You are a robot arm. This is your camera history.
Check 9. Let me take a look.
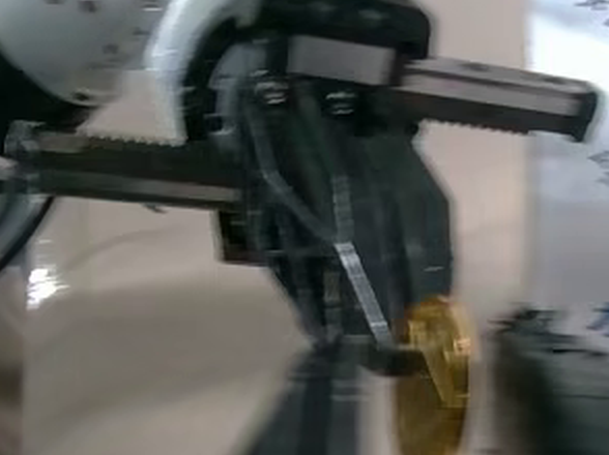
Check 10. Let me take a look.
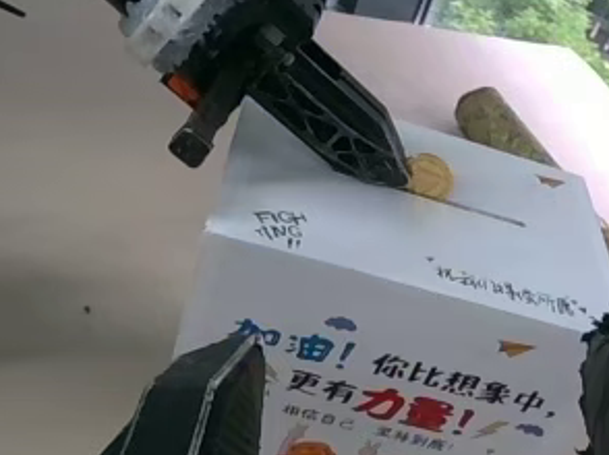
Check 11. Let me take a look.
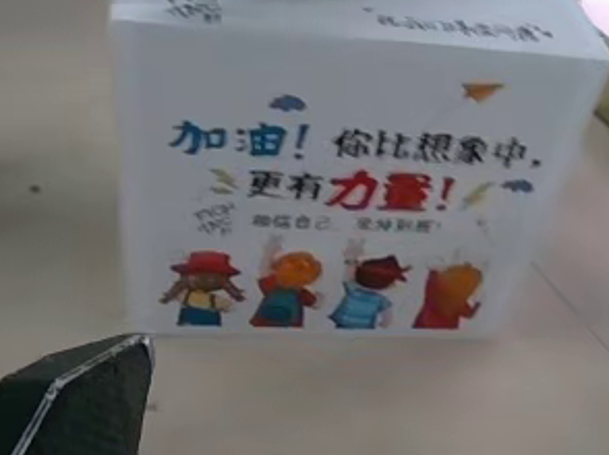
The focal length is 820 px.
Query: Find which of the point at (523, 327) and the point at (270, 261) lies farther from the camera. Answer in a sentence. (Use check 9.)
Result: As for the point at (523, 327) and the point at (270, 261), the farther away is the point at (270, 261).
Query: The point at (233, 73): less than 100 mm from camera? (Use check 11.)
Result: Nope.
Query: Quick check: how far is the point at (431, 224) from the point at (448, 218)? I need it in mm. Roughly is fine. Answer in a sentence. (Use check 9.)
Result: The real-world distance between the point at (431, 224) and the point at (448, 218) is approximately 6 mm.
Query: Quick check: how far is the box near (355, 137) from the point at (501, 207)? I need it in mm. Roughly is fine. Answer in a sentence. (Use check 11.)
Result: The distance of the box near (355, 137) from the point at (501, 207) is about 70 mm.
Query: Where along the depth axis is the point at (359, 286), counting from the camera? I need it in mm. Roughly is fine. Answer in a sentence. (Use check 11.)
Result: The distance between the camera and the point at (359, 286) comes out to 349 mm.
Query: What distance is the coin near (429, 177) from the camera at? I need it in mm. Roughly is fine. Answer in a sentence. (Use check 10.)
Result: The estimated depth of the coin near (429, 177) from the camera is 355 mm.
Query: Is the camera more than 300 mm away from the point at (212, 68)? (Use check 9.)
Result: Nope.
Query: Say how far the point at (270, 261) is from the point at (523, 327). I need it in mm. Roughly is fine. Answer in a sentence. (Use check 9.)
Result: Measured in 3D, the distance from the point at (270, 261) to the point at (523, 327) is 71 mm.
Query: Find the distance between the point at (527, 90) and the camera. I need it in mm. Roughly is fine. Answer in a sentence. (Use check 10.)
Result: The camera sees the point at (527, 90) at a depth of 775 mm.
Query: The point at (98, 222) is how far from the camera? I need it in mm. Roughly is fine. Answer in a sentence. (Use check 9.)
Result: The point at (98, 222) appears at a camera distance of 446 mm.
